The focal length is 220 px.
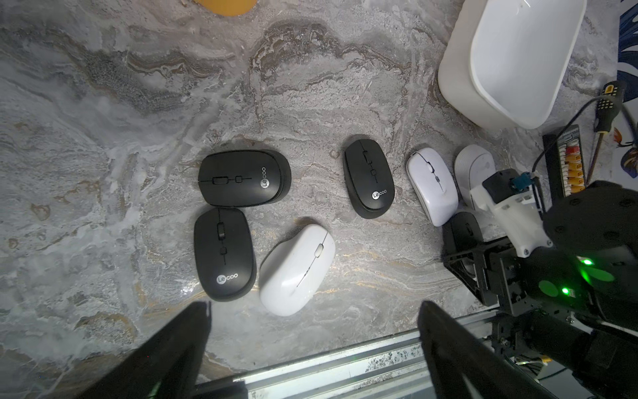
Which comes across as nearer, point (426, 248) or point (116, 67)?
point (116, 67)

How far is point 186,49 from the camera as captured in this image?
237mm

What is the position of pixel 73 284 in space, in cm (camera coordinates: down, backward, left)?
(8.7, -21.8, 23.6)

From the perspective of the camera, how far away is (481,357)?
6.5 cm

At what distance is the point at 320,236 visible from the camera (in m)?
0.27

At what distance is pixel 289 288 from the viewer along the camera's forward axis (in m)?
0.25

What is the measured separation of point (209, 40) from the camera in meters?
0.24

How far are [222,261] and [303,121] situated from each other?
0.17 meters

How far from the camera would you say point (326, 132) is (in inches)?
11.28

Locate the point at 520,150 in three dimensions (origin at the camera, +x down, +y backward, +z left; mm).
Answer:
(-64, -391, -360)

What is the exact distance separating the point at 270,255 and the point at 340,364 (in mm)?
180

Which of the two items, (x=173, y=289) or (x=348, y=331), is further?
(x=348, y=331)

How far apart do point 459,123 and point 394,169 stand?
13.5 cm

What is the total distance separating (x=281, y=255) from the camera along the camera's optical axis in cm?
26.1

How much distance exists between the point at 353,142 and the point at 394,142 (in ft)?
0.21

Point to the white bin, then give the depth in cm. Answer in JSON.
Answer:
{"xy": [459, 79], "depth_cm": 28.9}

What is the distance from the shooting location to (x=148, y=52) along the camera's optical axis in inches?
8.94

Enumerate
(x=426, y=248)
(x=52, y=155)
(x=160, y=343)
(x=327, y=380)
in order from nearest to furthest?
(x=160, y=343) < (x=52, y=155) < (x=327, y=380) < (x=426, y=248)
